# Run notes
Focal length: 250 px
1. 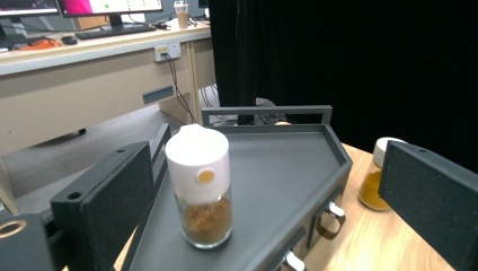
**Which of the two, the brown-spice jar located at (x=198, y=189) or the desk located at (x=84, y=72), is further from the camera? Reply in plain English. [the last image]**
Farther: the desk

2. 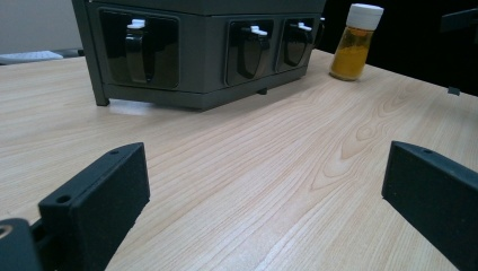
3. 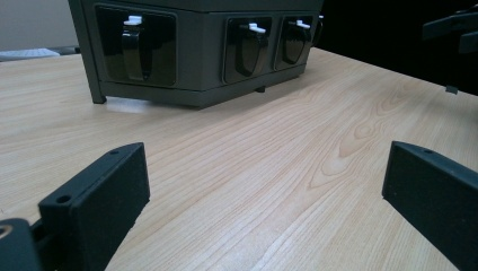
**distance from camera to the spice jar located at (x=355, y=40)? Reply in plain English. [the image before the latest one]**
Maybe 492 mm.

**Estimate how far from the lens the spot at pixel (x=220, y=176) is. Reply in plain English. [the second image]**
It's roughly 236 mm from the lens.

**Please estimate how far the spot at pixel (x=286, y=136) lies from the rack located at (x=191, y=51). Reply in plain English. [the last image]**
Just about 157 mm.

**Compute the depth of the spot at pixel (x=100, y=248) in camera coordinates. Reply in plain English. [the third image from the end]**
I'd say 65 mm.

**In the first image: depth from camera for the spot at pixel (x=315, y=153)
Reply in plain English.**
Depth: 424 mm.

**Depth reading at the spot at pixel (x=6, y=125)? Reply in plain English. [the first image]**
Roughly 1107 mm from the viewpoint.

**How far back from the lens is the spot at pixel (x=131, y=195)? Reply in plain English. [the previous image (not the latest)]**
It's about 82 mm away.

